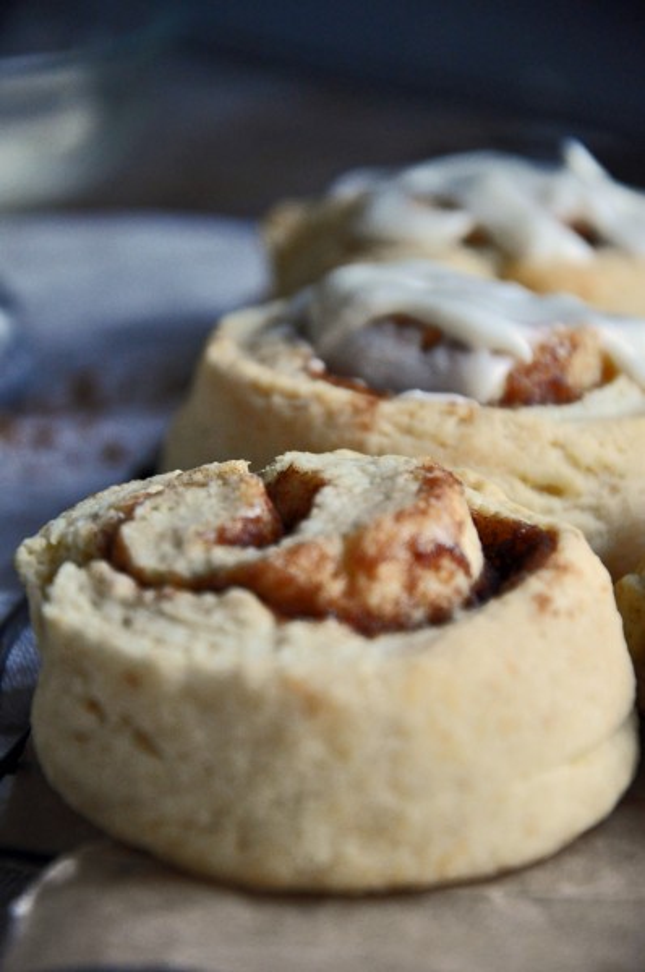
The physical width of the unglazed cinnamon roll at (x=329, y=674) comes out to 0.073 m.
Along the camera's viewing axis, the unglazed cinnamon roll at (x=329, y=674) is 0.259 m out.
